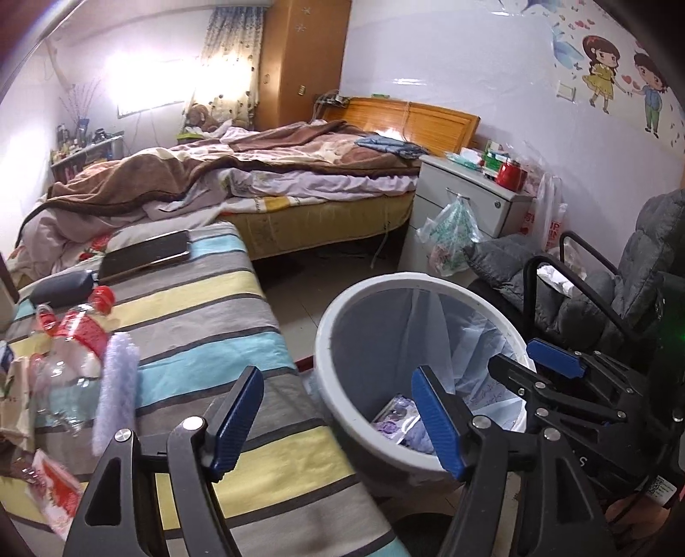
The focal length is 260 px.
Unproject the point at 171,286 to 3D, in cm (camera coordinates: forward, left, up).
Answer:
(26.4, 19.9, 1.7)

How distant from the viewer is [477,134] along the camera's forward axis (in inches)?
39.78

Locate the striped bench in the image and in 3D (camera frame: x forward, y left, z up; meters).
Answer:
(184,339), at (0.212, 0.144, -0.035)

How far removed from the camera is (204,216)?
658mm

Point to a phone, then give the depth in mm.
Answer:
[146,255], 294 mm

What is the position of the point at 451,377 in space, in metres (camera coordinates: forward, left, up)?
(0.355, -0.165, -0.114)

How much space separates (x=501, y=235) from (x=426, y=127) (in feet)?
2.697

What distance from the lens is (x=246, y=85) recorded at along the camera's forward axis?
1.838 meters

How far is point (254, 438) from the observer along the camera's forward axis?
0.161 m

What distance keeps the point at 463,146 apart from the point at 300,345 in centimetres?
114.8

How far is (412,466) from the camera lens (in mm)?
153

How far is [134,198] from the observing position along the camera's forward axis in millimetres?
588

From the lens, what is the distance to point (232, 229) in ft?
1.242

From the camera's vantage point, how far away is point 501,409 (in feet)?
0.780

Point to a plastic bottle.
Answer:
[71, 343]

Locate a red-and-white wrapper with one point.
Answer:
(54, 493)

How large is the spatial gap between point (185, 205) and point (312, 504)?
2.603ft

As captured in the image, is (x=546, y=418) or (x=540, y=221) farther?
(x=540, y=221)

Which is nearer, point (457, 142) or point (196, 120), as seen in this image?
point (457, 142)

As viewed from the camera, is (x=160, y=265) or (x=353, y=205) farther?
(x=353, y=205)

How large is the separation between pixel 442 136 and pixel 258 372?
1.416 metres
